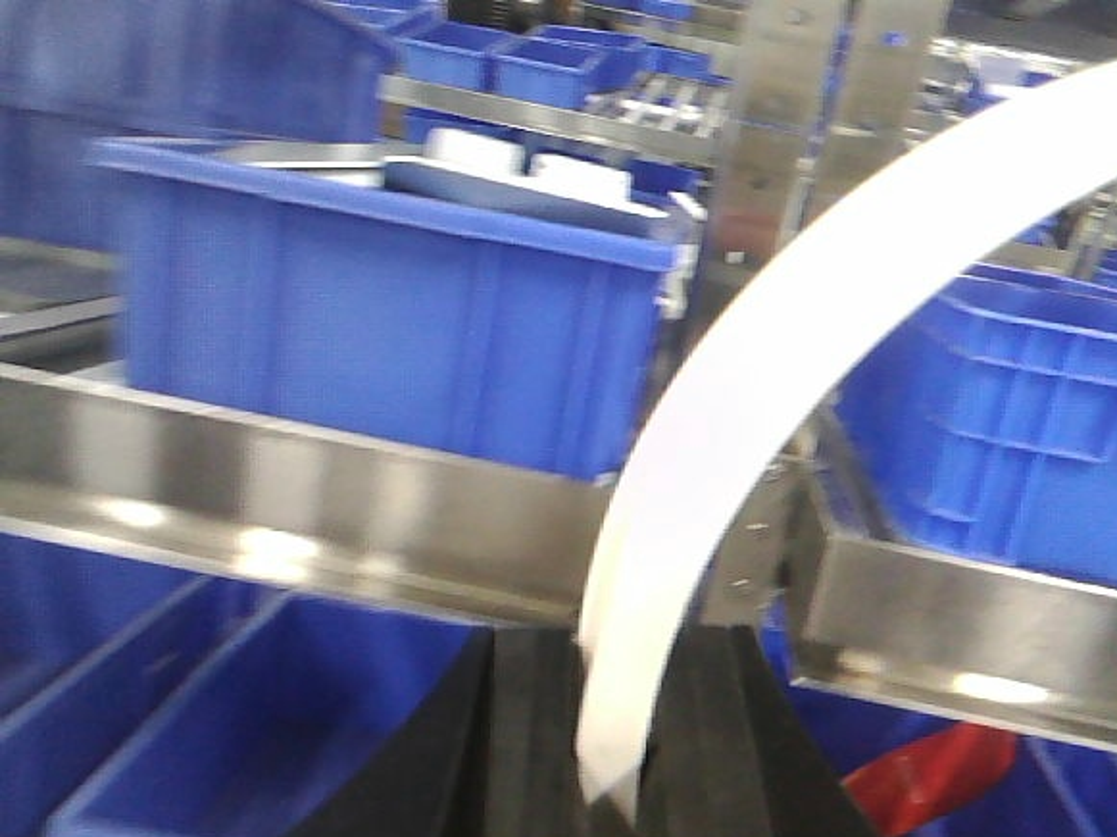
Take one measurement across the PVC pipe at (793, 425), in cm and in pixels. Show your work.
Physical span ≈ 7.9 cm
Opposite edges: (584, 663), (1116, 60)
Span in pixels = sqrt((1116 - 584)^2 + (663 - 60)^2) = 804 px
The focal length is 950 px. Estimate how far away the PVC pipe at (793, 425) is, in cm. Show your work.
Depth = focal length * physical span / span in pixels = 950 * 7.9 / 804 = 9.3 cm
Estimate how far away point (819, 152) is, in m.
0.587
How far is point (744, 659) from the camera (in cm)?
10.6
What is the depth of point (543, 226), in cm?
55.2
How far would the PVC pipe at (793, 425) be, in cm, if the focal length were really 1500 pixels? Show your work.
Depth = focal length * physical span / span in pixels = 1500 * 7.9 / 804 = 14.7 cm
